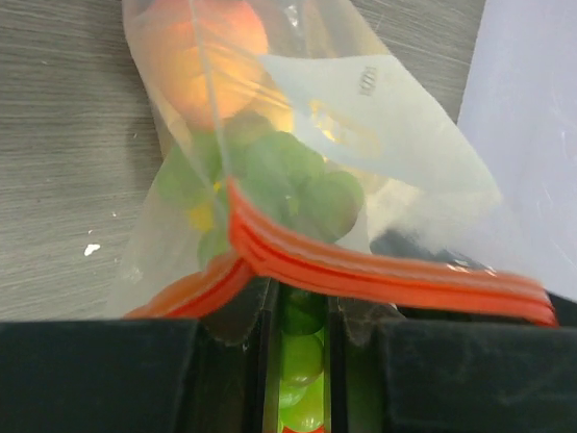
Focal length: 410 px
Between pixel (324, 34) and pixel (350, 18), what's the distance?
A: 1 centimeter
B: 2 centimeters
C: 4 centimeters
C

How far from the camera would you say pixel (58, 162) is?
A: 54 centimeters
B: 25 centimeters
B

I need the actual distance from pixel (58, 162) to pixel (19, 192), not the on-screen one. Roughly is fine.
3 centimeters.

